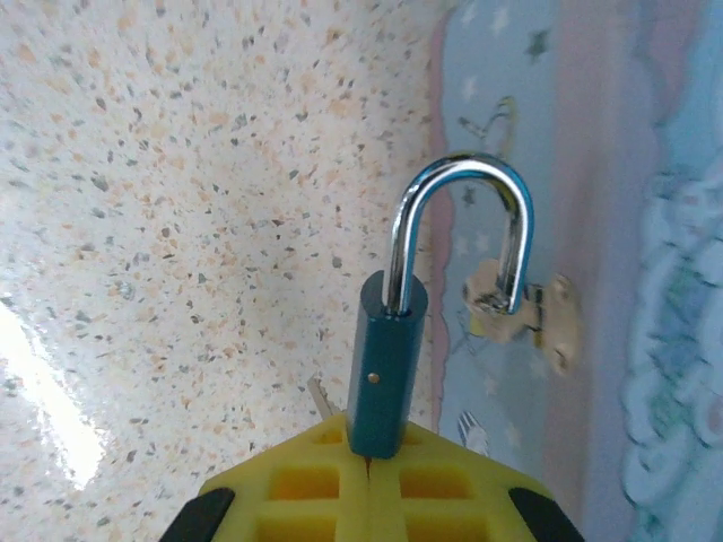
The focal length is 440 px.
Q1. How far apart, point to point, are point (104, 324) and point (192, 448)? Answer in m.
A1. Approximately 0.048 m.

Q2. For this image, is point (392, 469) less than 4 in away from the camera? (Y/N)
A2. Y.

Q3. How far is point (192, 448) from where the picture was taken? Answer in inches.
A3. Approximately 5.5 in.

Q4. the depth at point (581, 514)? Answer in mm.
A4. Approximately 94 mm.

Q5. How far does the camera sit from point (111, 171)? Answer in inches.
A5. Approximately 4.7 in.

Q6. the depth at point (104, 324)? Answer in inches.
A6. Approximately 4.9 in.

